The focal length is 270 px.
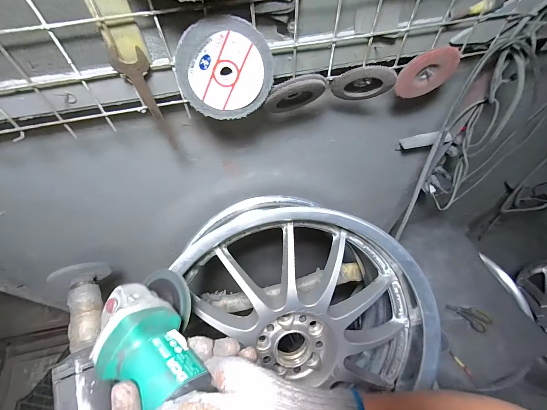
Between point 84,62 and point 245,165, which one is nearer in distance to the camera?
point 84,62

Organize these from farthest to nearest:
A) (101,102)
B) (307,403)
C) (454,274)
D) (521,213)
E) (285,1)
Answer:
(521,213) → (454,274) → (101,102) → (285,1) → (307,403)

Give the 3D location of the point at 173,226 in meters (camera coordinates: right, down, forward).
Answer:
(-0.260, 0.056, 0.702)

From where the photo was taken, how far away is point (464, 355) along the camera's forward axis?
2.607 feet

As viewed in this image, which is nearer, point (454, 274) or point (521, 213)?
point (454, 274)

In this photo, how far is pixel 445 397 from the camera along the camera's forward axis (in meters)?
0.238

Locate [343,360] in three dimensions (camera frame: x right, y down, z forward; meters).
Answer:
(0.113, 0.251, 0.435)

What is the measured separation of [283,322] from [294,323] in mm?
19

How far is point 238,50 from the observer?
321 millimetres

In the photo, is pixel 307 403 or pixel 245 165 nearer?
pixel 307 403

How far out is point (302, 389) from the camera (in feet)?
0.747

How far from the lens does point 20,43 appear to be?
11.45 inches

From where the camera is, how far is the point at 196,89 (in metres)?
0.340

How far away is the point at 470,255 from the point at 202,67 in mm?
1052

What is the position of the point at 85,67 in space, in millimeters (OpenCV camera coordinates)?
(-227, -166, 324)

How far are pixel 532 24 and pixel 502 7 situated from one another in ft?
0.268

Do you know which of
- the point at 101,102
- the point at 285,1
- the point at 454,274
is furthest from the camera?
the point at 454,274

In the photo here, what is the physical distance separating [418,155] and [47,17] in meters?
0.693

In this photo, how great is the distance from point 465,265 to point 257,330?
0.871 meters

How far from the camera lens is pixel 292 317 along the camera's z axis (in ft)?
1.486

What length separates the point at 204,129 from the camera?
490 millimetres

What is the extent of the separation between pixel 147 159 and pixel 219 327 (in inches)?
13.55

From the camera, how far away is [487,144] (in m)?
0.563
